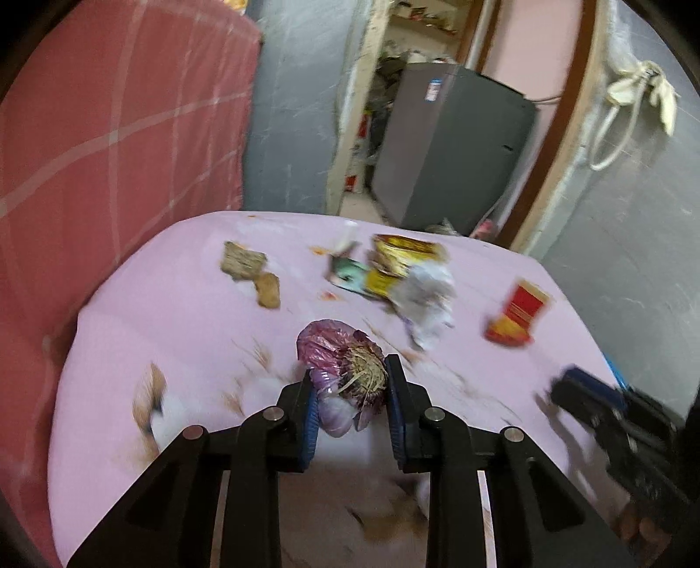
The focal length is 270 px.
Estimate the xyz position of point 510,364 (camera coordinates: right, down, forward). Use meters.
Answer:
(0.105, 0.046, 0.151)

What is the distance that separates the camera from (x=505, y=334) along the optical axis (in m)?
0.158

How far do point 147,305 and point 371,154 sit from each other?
5.162ft

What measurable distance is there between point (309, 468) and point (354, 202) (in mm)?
1494

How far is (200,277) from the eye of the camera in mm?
153

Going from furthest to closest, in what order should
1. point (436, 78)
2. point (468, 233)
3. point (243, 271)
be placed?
1. point (468, 233)
2. point (436, 78)
3. point (243, 271)

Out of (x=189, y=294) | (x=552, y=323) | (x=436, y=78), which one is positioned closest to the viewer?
(x=189, y=294)

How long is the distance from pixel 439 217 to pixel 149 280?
1203mm

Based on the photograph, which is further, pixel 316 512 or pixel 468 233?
pixel 468 233

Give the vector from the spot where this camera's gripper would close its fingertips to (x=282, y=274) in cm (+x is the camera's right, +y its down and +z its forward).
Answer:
(-4.5, -4.8, 4.1)

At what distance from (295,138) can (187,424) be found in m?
0.608

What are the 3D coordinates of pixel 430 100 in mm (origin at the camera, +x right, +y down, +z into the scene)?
(318, -787, 841)

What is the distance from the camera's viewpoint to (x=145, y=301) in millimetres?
130

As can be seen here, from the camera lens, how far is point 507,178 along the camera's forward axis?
1.033 m

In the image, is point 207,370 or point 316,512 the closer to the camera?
point 316,512

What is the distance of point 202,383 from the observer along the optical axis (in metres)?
0.103

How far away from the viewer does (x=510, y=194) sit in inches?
40.72

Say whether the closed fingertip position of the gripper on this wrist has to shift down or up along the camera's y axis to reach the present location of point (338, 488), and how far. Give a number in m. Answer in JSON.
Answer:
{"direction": "down", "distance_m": 0.042}

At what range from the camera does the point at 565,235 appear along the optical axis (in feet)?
2.474

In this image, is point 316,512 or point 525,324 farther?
point 525,324

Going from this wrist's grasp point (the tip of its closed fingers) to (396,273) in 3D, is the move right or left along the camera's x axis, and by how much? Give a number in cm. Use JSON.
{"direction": "right", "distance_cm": 2.9}

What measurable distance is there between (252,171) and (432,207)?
2.714ft

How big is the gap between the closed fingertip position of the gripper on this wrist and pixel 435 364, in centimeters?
5.0

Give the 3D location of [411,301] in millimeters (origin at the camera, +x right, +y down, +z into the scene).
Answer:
(38, 4, 164)

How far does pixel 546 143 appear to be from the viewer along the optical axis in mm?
656

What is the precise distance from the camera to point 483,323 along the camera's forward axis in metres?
0.177

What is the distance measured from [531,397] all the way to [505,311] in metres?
0.060
